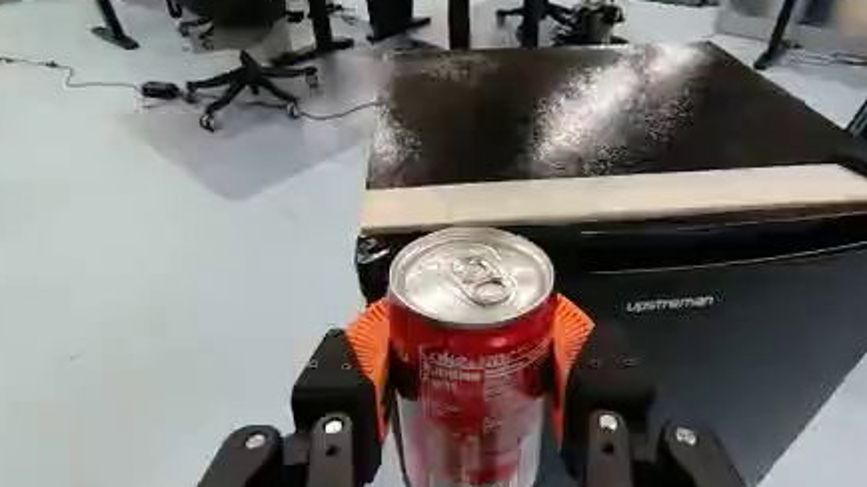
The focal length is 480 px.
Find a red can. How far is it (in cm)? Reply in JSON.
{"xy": [474, 290], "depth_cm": 14.4}
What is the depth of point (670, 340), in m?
0.400
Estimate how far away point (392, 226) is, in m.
0.342
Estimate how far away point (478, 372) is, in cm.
14.0
